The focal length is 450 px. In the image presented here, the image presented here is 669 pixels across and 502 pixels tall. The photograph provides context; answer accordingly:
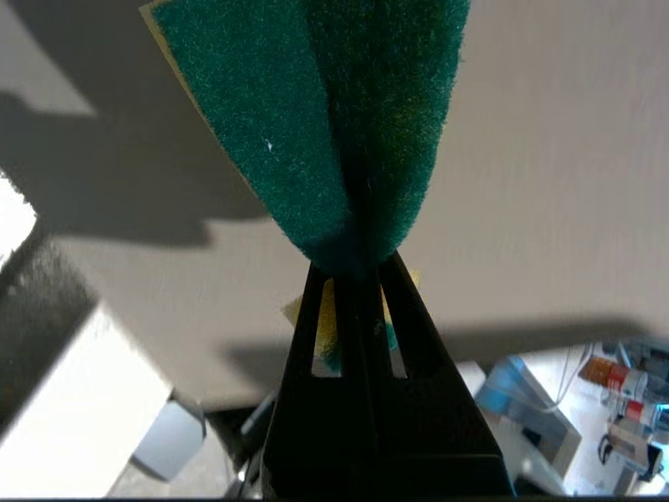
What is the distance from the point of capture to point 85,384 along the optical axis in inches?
13.01

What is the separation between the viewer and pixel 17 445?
0.307 meters

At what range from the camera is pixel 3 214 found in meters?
0.458

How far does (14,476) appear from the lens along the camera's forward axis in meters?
0.310

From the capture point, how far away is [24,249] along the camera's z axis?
1.544ft

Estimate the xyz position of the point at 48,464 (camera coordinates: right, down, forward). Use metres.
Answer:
(-0.213, 0.159, 0.324)

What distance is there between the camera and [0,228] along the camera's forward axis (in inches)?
18.00

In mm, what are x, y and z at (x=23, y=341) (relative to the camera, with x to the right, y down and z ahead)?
(-343, 99, 480)

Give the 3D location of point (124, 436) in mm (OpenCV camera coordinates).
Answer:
(-172, 151, 359)

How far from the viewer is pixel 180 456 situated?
1.105 m

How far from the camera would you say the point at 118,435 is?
0.355 metres

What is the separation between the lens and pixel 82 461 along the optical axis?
0.341m
